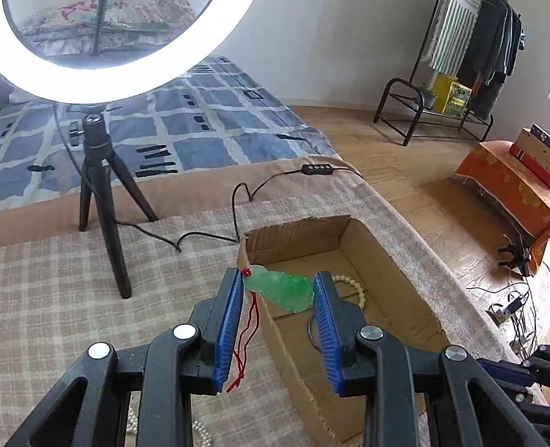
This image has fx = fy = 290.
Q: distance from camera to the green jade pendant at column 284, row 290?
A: 116 millimeters
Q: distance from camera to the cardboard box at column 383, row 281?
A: 346 millimeters
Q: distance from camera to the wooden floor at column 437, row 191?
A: 1324 millimeters
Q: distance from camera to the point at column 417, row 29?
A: 1625 millimeters
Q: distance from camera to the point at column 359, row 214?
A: 494 millimeters
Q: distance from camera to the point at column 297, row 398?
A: 233 millimeters
